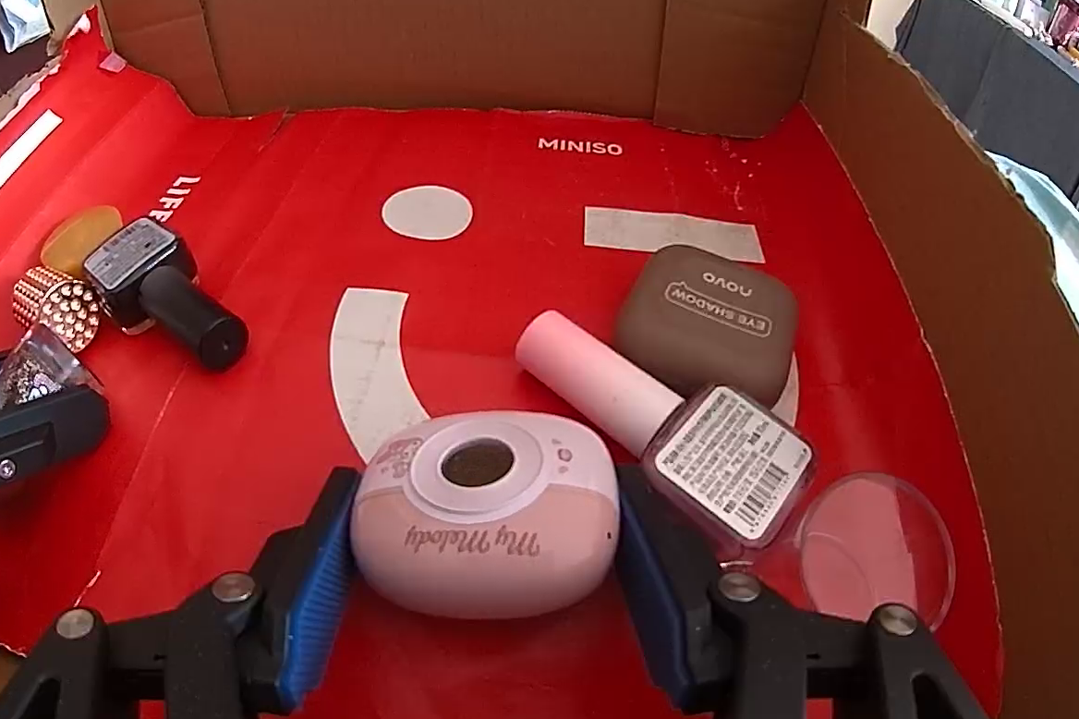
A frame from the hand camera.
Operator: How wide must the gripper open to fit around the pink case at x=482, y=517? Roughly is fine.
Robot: 2 in.
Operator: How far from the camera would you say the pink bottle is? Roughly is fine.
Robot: 5 in.
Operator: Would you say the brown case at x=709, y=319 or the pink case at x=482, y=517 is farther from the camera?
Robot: The brown case.
